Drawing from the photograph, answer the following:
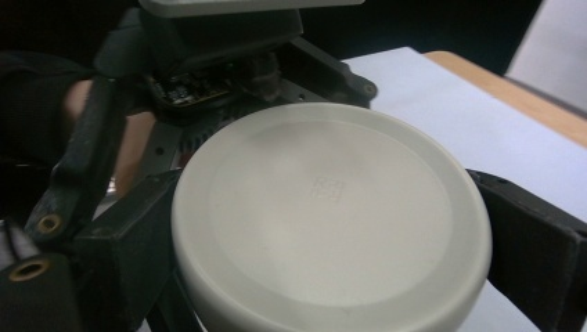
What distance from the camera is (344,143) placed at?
0.291 feet

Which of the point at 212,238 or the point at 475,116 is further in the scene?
the point at 475,116

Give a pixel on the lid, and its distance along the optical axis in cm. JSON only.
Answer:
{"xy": [332, 213], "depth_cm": 7.3}

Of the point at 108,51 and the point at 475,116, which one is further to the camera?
the point at 475,116

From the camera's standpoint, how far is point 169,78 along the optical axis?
10.0cm

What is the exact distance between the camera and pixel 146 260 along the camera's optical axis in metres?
0.066

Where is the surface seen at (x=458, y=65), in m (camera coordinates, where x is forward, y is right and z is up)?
(0.553, 0.307, 0.185)

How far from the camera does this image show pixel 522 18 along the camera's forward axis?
143.9 centimetres

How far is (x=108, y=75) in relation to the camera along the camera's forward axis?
0.098m

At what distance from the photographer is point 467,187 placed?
0.257 ft

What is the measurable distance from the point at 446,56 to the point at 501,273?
24.07 inches

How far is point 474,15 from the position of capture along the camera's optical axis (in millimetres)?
1239

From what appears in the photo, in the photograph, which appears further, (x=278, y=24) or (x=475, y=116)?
(x=475, y=116)

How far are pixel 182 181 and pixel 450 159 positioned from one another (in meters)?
0.073

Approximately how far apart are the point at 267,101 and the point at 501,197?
0.274 feet

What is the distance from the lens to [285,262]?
64 millimetres

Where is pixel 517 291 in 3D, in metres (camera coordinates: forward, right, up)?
(0.070, 0.052, -0.029)
